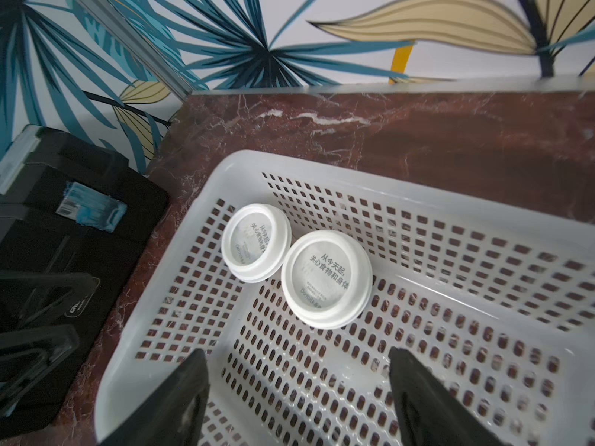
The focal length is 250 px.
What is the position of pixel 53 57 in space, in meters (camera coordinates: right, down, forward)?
(-0.435, -0.275, 0.438)

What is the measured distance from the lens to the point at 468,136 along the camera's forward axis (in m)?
0.26

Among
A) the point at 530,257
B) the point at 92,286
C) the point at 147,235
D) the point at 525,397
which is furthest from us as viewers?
the point at 147,235

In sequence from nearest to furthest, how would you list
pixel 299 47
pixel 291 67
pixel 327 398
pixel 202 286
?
1. pixel 327 398
2. pixel 202 286
3. pixel 299 47
4. pixel 291 67

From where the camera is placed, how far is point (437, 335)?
217mm

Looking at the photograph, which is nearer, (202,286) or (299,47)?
(202,286)

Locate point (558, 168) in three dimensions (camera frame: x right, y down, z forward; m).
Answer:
(0.228, -0.044, 0.219)

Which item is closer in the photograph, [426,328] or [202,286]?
[426,328]

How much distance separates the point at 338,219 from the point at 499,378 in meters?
0.16

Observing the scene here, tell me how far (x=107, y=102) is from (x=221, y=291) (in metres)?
0.49

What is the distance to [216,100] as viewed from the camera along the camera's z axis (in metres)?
0.51

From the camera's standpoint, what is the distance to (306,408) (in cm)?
23.7

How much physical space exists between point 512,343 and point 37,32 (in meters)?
0.75

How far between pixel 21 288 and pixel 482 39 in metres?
0.47

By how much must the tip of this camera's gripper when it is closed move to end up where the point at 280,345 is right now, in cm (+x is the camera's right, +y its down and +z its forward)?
(-1.8, 7.2, 17.2)

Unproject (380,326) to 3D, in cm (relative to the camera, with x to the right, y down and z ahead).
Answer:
(7.8, 9.1, 23.8)

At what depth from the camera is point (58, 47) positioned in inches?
17.34

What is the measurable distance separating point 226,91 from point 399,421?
581 mm

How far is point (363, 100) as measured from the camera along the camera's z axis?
13.43 inches

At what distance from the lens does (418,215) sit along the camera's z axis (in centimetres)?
16.8

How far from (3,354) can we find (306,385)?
21.7 centimetres

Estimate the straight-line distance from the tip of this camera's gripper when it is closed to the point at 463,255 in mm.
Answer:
140

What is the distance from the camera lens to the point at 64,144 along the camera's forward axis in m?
0.33

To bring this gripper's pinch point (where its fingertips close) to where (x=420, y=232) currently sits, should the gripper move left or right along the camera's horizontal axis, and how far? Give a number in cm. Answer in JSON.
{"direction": "right", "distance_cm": 9.0}

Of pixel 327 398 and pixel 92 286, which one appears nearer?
pixel 92 286

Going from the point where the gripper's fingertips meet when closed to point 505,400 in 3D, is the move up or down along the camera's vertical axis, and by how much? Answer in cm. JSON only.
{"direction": "down", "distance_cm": 7.1}

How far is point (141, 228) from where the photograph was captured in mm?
430
